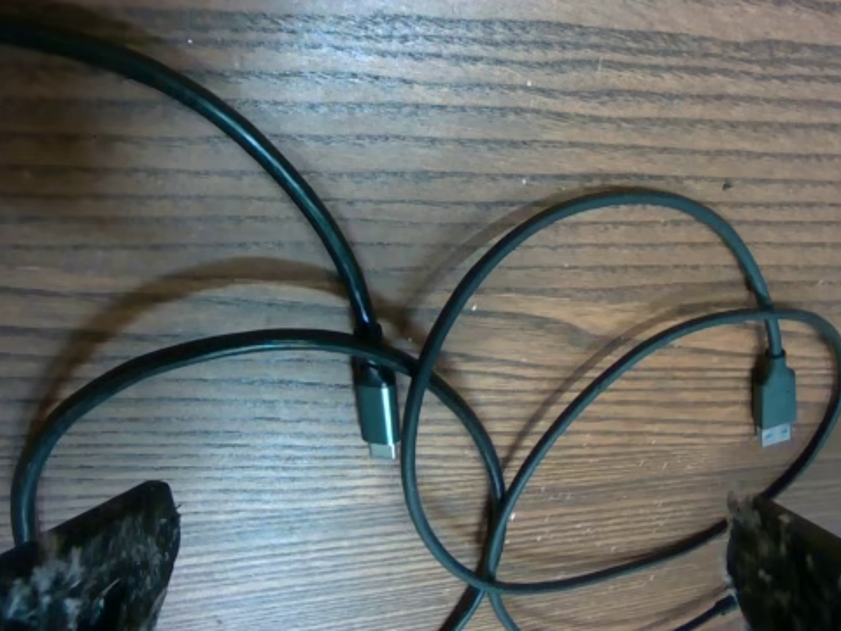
sensor-to-plug at (771, 375) distance	8 inches.
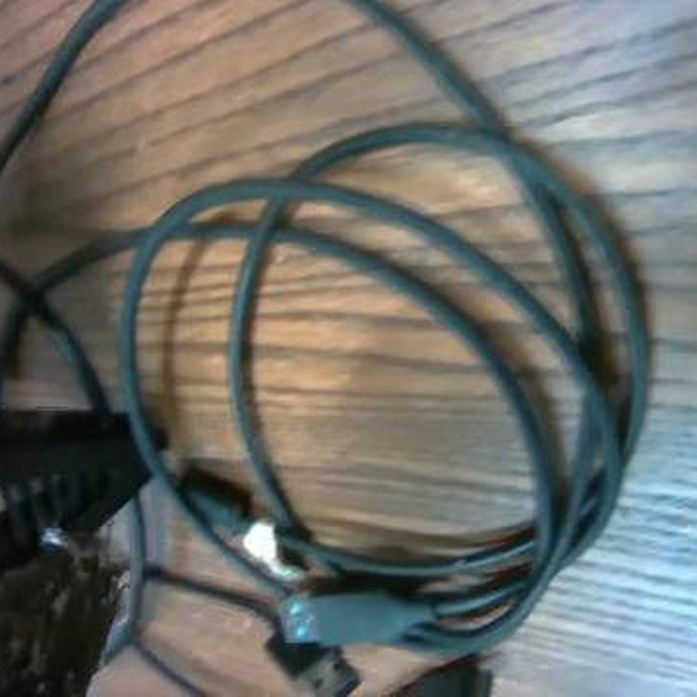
sensor-to-plug at (326, 618) distance	6 inches.
